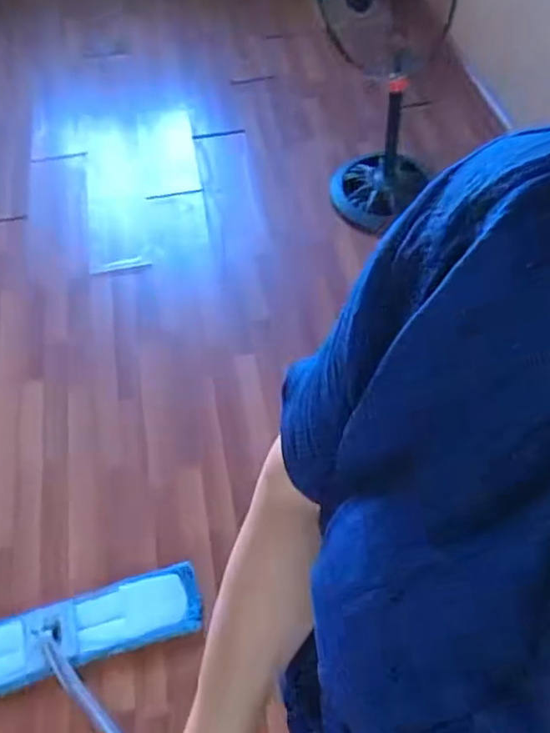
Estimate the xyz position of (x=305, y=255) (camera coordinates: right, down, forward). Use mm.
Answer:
(118, -421, 2126)

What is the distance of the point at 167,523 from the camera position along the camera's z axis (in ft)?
4.944

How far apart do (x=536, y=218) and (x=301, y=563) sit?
0.295 metres

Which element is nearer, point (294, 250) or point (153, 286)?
point (153, 286)

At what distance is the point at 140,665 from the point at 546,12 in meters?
1.773

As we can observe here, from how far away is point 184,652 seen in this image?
1.249 metres

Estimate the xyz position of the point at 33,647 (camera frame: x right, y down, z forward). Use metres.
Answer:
(-0.494, 0.581, 1.213)

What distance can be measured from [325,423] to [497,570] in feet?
0.381

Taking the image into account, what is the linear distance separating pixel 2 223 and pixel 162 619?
1.323 metres

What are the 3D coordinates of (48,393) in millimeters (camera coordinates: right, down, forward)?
(-668, 79, 1735)

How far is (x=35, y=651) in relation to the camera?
3.969ft

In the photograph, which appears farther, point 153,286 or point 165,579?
point 153,286

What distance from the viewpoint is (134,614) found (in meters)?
1.250

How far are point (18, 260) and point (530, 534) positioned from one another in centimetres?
189.5

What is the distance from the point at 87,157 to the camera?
195.0 centimetres

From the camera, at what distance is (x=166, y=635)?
1236 mm

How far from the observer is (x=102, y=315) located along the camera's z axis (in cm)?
181.4

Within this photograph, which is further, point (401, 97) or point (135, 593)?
point (401, 97)

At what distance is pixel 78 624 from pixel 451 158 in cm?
178.2

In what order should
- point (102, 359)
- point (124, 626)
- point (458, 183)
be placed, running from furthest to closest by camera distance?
point (102, 359) > point (124, 626) > point (458, 183)

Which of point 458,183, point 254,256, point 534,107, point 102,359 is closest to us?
point 458,183

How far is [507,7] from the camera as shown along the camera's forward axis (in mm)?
1241

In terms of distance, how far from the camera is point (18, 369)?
1715mm
